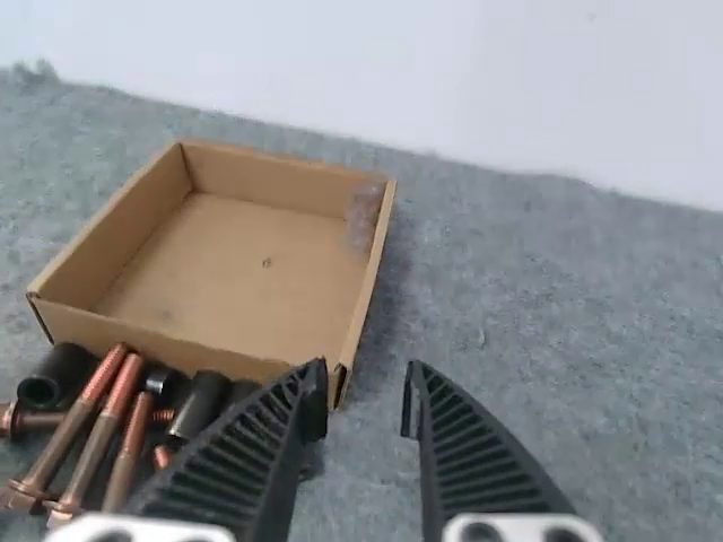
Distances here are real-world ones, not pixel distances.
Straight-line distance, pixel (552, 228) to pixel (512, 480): 321 millimeters.
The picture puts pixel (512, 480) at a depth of 82 millimeters.
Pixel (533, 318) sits 307 millimeters from the camera.
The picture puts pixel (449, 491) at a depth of 81 millimeters.
